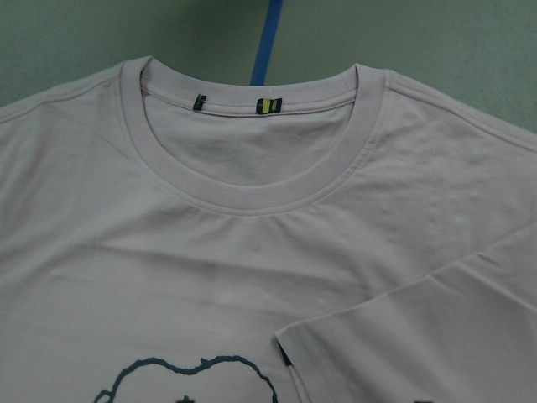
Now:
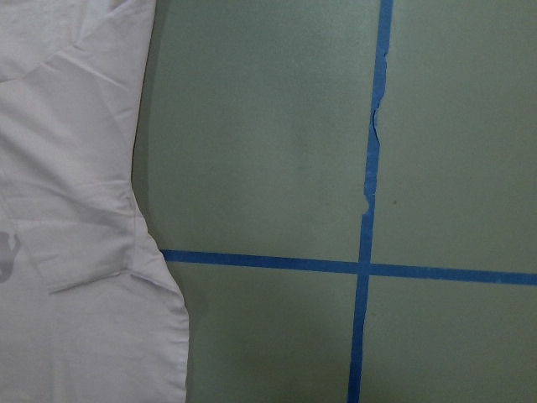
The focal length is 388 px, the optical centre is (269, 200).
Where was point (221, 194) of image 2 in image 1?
out of view
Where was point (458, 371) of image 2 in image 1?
out of view
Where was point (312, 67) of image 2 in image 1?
out of view
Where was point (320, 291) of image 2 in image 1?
out of view
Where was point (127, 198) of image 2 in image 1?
out of view
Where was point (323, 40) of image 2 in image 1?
out of view
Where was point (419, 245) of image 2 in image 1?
out of view
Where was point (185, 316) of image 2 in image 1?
out of view
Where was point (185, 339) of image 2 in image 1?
out of view
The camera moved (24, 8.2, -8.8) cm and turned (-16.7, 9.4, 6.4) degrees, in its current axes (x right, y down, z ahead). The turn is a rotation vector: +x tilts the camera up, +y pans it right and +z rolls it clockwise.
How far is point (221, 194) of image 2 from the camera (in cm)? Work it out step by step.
Match in image 1: out of view, so can't triangulate
Depth: about 32.4 cm
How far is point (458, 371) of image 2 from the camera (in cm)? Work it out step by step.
Match in image 1: out of view, so can't triangulate
Depth: about 32.4 cm
